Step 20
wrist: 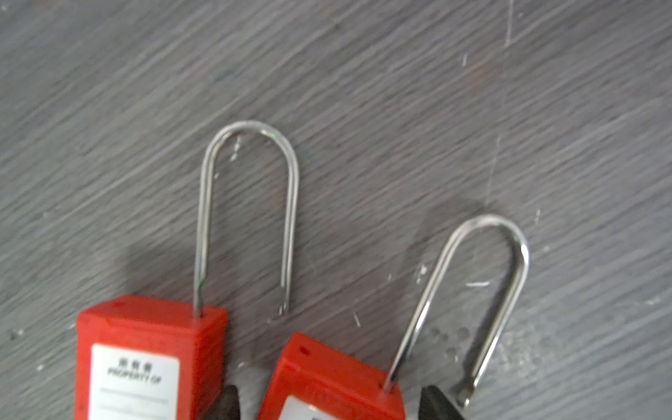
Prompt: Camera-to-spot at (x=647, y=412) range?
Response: That's 0.096 m.

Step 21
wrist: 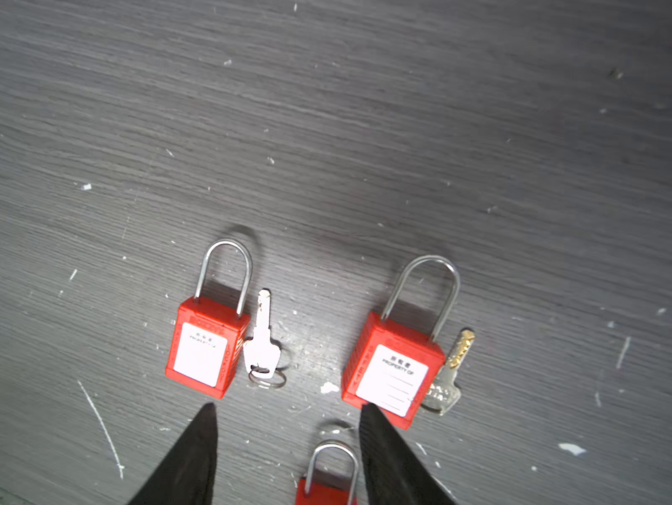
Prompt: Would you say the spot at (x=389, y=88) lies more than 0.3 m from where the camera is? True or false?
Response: false

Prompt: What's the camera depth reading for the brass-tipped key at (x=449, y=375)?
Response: Its depth is about 0.173 m.

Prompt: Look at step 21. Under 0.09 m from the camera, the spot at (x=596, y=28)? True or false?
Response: false

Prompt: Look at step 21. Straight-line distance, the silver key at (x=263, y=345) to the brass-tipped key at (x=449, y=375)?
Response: That's roughly 0.109 m.

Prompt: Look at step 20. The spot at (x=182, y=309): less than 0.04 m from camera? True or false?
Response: false

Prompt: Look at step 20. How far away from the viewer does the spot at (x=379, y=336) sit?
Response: Roughly 0.102 m from the viewpoint.

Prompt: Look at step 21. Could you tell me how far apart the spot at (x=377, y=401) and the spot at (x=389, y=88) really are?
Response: My estimate is 0.152 m.

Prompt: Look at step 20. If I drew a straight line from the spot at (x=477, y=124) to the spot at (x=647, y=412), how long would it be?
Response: Estimated: 0.101 m.

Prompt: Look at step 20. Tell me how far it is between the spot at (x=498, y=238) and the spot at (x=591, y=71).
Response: Roughly 0.053 m.

